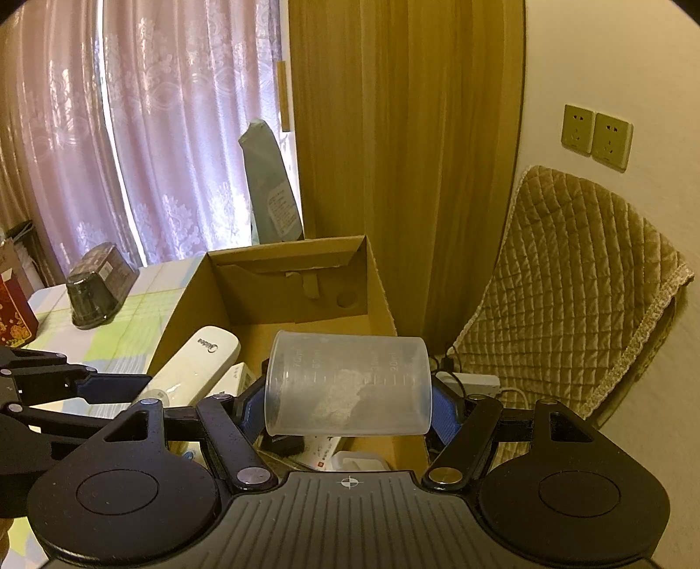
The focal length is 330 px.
Q: What is the real-world size of the translucent measuring cup at its longest?
A: I make the translucent measuring cup about 63 millimeters.
Q: Depth of the translucent measuring cup from the viewer?
A: 120 millimeters, roughly.
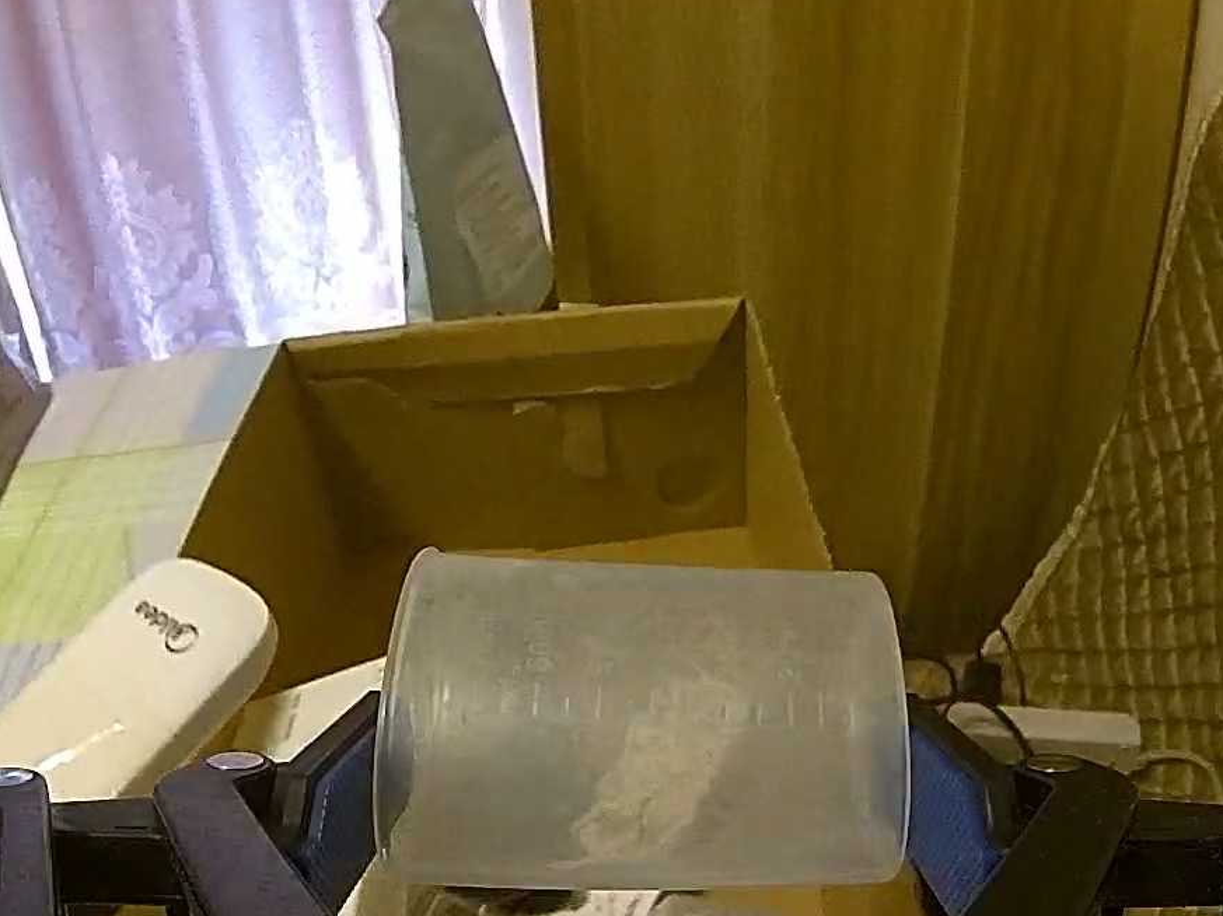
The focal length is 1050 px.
Q: Depth of the box at (580, 432) from the viewer?
A: 476 millimeters, roughly.
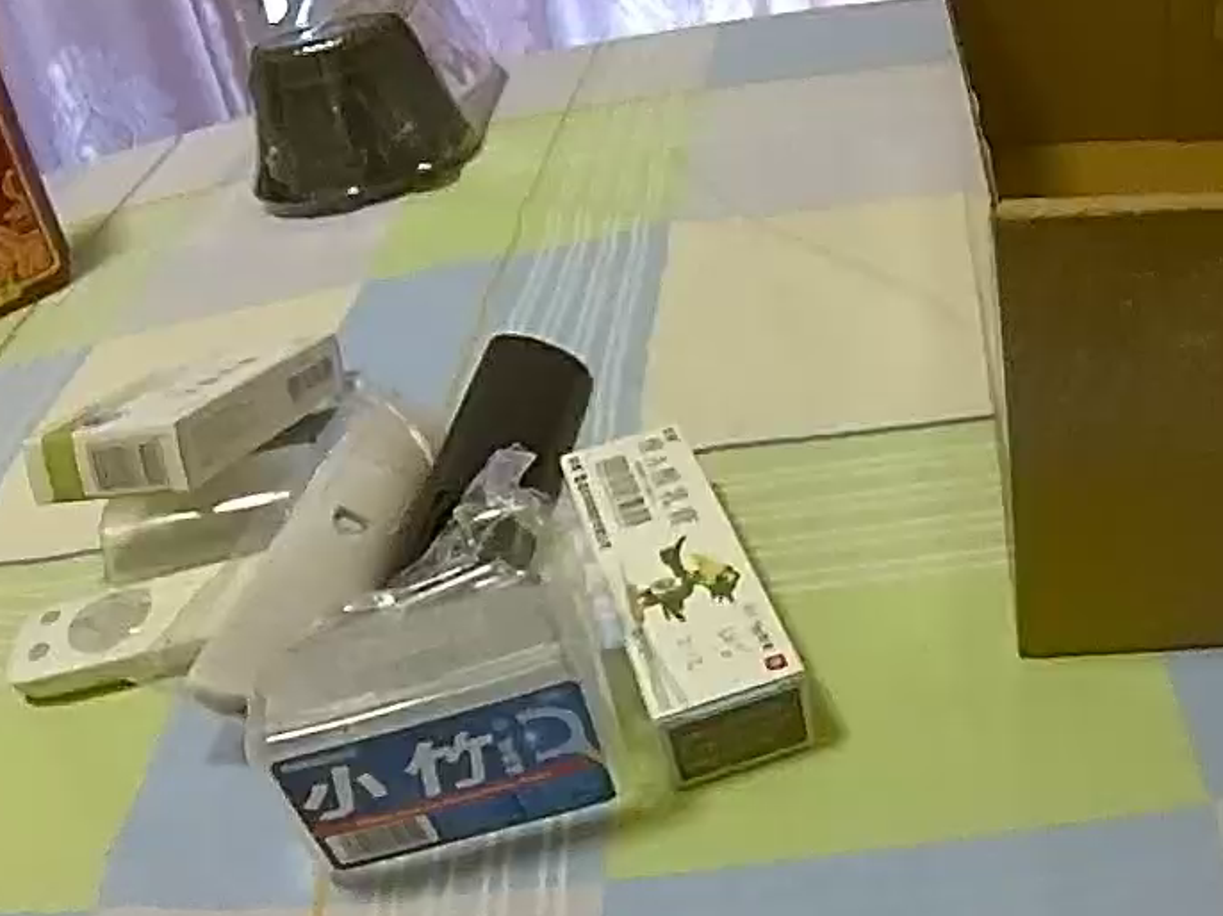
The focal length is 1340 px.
Q: Depth of the blue label from the viewer?
A: 308 millimeters, roughly.
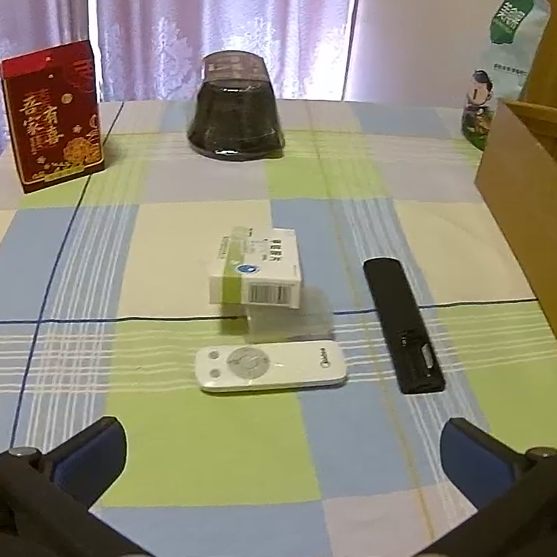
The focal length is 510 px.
Q: Depth of the red gift box at (49, 88) from the viewer?
A: 467 millimeters, roughly.
